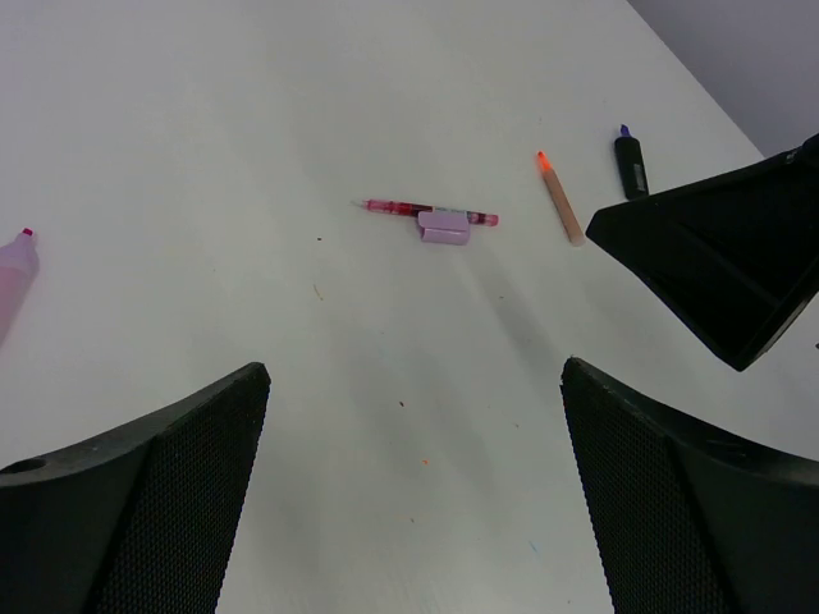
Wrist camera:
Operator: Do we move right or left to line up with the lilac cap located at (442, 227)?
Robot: Right.
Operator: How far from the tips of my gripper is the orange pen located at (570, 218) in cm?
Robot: 34.6 centimeters.
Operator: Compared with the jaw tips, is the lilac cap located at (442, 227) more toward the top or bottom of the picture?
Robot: Top.
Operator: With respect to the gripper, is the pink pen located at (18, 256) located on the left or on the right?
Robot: Left.
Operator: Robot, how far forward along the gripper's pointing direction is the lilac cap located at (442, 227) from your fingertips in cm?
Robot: 21.9 centimeters.
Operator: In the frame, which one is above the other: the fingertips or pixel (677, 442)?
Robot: The fingertips.
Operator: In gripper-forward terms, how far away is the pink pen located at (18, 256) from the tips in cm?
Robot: 13.6 centimeters.
